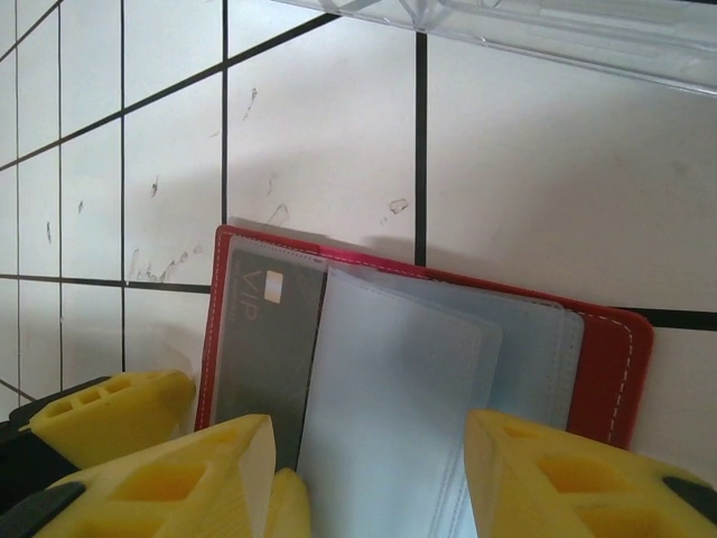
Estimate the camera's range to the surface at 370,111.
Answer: Approx. 5.7 inches
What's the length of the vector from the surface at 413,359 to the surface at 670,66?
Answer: Approx. 3.6 inches
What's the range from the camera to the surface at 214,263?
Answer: Approx. 7.5 inches
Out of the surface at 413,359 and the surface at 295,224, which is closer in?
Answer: The surface at 413,359
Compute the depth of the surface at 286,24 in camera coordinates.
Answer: Approx. 6.7 inches
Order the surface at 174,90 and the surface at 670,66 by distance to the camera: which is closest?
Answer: The surface at 670,66
